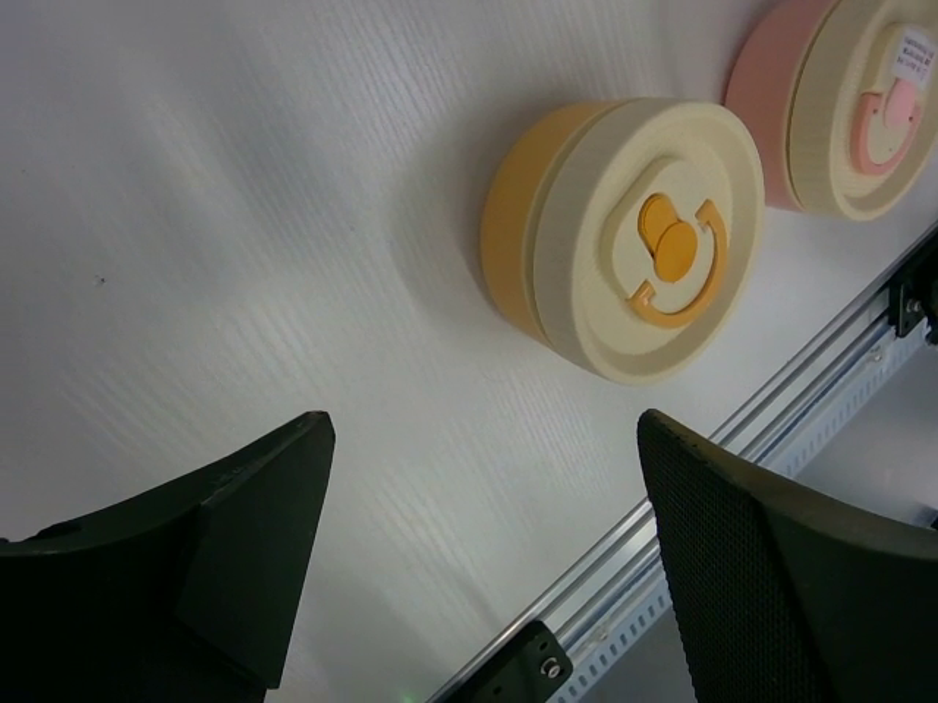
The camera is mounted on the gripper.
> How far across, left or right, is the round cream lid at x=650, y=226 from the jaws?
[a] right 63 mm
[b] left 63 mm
[a]
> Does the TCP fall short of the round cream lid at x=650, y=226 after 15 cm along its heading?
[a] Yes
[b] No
[b]
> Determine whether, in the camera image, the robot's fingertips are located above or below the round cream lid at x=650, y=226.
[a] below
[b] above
[a]
